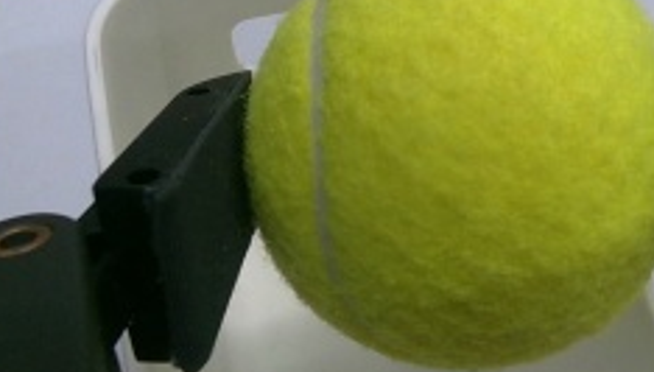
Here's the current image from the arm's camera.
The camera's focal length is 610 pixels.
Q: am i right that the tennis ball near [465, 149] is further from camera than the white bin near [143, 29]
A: no
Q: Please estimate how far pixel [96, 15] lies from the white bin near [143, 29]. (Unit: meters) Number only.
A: 0.014
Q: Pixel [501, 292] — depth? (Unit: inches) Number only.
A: 3.0
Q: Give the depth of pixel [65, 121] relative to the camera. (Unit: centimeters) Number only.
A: 24.0
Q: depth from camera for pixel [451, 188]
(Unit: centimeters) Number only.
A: 7.4
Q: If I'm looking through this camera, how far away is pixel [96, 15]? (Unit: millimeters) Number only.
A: 140
